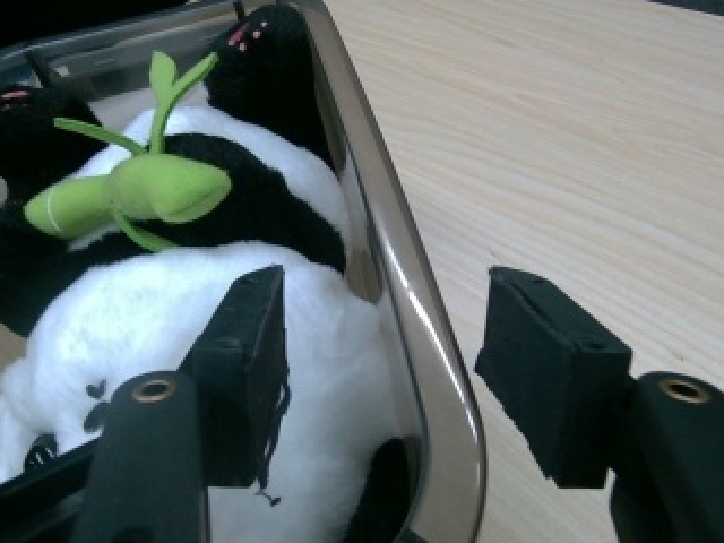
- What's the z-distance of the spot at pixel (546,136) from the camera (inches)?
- The depth is 12.9 in.
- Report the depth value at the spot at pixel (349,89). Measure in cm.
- 16.2 cm from the camera.
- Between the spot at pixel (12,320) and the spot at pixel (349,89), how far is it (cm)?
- It comes to 14.4 cm.
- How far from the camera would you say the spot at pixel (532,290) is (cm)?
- The camera is 8.9 cm from the spot at pixel (532,290).
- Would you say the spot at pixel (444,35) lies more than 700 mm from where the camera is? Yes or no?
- no
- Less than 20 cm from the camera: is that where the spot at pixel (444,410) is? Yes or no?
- yes
